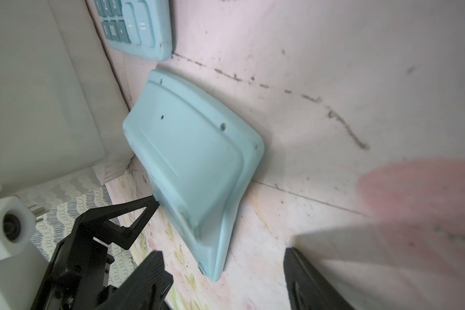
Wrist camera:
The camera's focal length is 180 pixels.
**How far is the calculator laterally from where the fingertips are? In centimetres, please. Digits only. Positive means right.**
-5.9

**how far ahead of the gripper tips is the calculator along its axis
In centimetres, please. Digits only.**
8.3

